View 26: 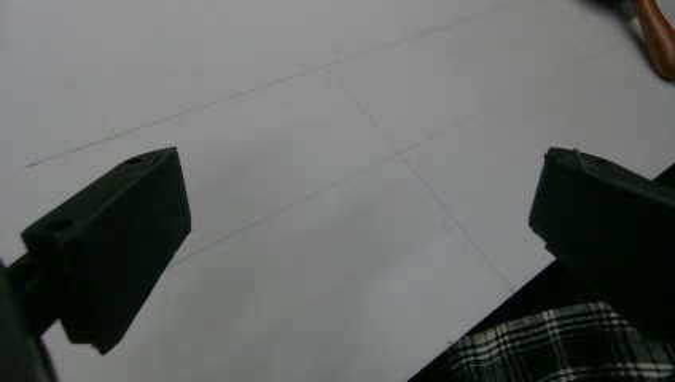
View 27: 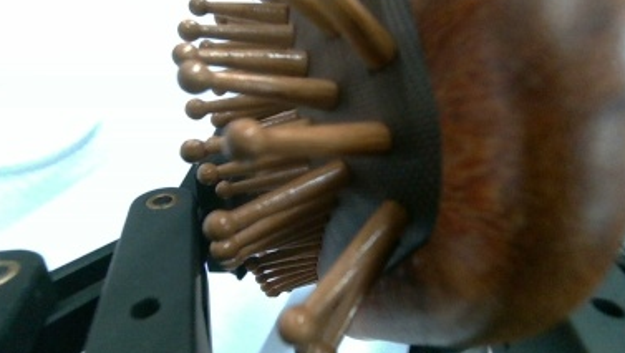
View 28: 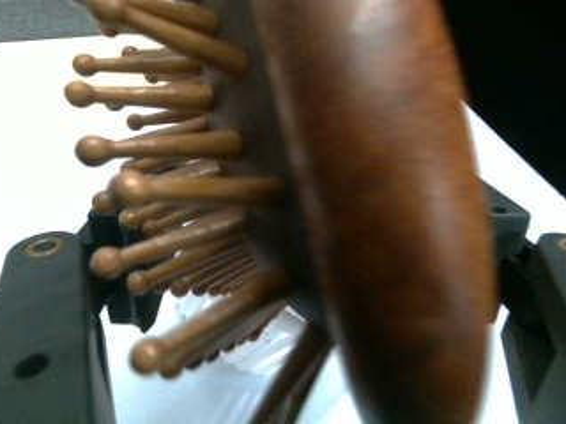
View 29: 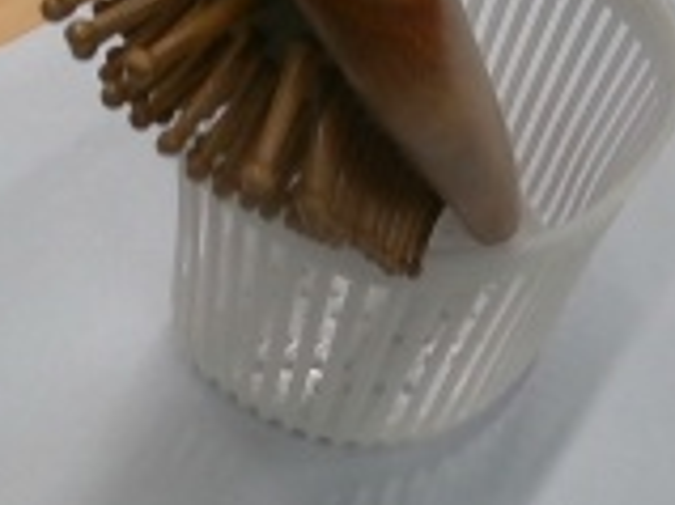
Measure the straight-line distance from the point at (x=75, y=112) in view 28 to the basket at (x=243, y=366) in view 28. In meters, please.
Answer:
Roughly 0.191 m.
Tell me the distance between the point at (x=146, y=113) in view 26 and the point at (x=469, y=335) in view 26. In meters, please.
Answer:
Roughly 0.238 m.
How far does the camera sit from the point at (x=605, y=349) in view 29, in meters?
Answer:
Roughly 0.286 m.
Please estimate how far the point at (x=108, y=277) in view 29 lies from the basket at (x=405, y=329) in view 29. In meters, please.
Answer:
Roughly 0.108 m.
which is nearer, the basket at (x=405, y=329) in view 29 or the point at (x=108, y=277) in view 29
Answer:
The basket at (x=405, y=329) in view 29.
